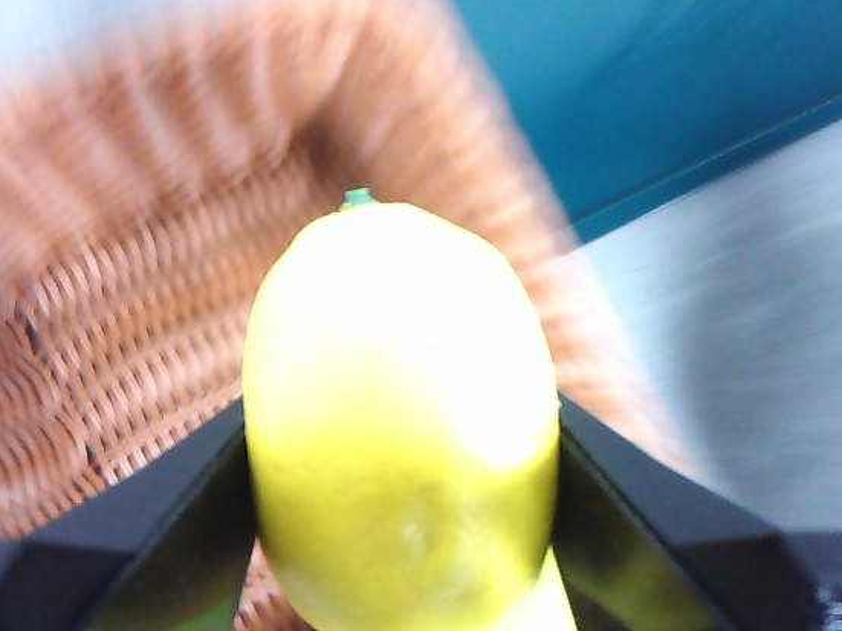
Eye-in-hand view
The basket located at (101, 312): left or right of the hand? Answer: left
how far is the basket in front of gripper along the direction its pointing
(in meters) Just the number. Answer: 0.113
my fingertips and the lemon, less than 0.03 m apart? Answer yes or no. Answer: no
